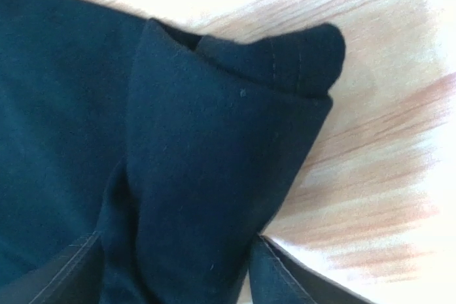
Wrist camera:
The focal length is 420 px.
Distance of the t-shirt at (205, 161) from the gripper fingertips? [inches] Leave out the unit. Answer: 1.4
